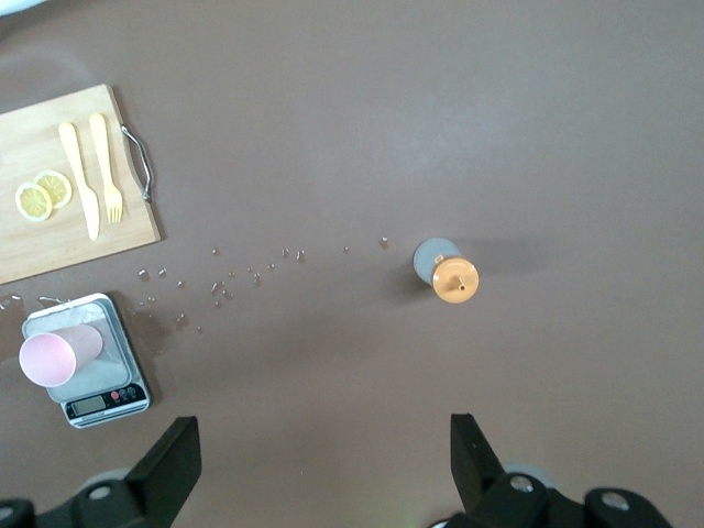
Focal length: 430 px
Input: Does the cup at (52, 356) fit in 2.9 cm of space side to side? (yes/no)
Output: No
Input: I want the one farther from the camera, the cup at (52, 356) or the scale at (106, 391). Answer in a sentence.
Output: In this photo, of the cup at (52, 356) and the scale at (106, 391), the more distant one is the scale.
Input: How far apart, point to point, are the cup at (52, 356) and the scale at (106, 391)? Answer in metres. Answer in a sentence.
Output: The 3D distance between the cup at (52, 356) and the scale at (106, 391) comes to 0.13 m.
